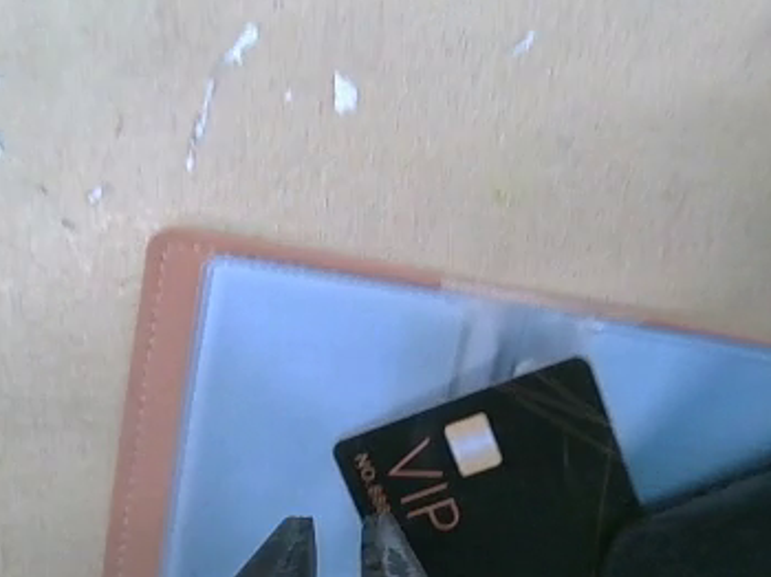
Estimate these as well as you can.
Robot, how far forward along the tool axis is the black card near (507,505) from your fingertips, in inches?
0.7 in
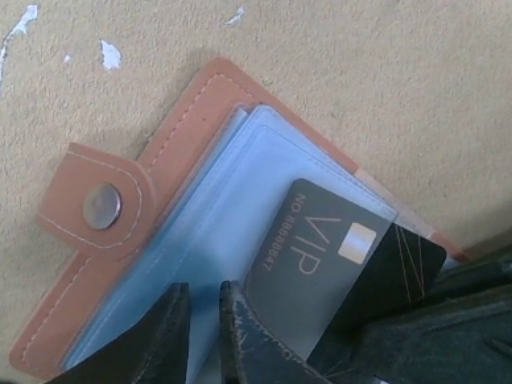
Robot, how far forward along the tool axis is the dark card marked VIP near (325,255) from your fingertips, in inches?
0.4 in
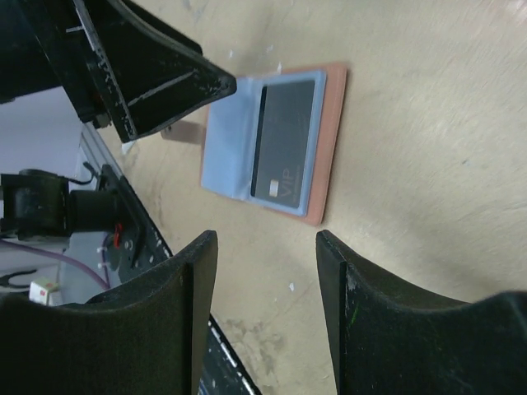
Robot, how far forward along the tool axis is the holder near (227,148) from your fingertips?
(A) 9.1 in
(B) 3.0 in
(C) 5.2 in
C
